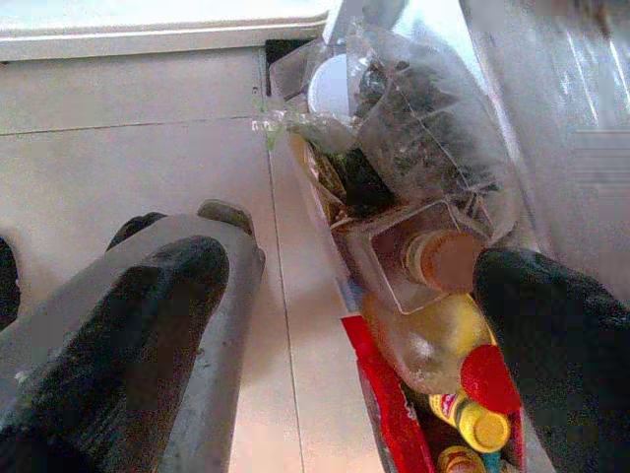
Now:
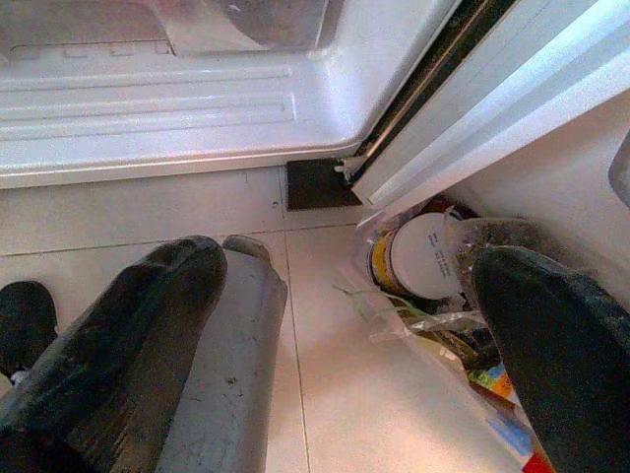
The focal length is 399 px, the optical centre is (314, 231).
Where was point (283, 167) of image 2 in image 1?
[263, 47]
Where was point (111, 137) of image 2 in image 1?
[83, 2]
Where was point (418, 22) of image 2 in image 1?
out of view
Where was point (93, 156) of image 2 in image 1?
[65, 21]
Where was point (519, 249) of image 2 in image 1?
on the gripper
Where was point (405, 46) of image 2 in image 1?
out of view
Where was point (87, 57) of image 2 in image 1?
out of view
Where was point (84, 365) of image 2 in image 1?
on the gripper
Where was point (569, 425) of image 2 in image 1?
on the gripper
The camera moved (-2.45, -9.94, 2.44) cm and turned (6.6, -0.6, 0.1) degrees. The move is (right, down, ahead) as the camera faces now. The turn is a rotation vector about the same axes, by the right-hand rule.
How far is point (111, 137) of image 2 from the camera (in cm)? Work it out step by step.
In image 1: (83, 2)
Lens distortion: small
With the camera's turn undone = (83, 2) rotated by (-6.6, 0.6, -0.1) degrees = (101, 61)
Shift in y = 61 - 137 = -76 px
Pixels from centre = 61 - 231 = -170 px
Depth = (focal length * move down - pixels from centre * move ahead) / shift = (399 * (-9.94) - (-170) * 2.44) / (-76) = (-3966.06 - (-414.8)) / (-76) = -3551.26 / (-76) = 46.7 cm
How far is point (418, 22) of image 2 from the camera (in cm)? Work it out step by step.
In image 1: out of view, so can't triangulate
Depth by eye ~ 26.1 cm
